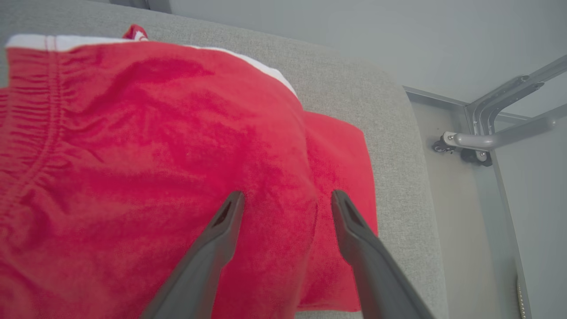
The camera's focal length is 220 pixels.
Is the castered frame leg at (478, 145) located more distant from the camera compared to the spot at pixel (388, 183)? Yes.
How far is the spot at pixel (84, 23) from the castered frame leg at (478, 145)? Roughly 93.5 cm.
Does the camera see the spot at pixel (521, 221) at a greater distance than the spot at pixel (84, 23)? Yes.
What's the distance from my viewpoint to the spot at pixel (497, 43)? Roughly 45.0 cm.
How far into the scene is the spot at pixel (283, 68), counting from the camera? Roughly 22.5 cm.
